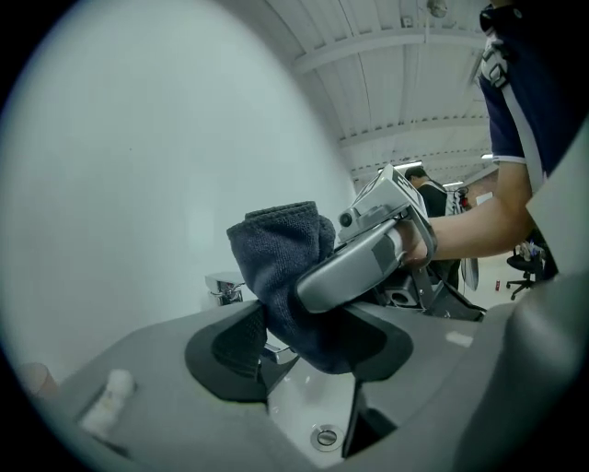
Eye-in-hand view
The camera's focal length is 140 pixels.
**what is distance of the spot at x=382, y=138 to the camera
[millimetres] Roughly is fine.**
2175 mm

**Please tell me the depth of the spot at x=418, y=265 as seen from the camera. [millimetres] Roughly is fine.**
113 mm

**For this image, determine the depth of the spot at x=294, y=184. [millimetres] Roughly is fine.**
577 mm

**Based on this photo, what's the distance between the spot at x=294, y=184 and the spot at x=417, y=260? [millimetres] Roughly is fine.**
535 mm

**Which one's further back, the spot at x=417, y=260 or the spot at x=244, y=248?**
the spot at x=417, y=260

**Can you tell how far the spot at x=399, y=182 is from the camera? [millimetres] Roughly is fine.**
127 mm

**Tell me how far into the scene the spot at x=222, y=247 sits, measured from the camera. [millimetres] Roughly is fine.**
257 mm

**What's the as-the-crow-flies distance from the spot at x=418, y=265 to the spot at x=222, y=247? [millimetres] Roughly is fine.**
307 mm

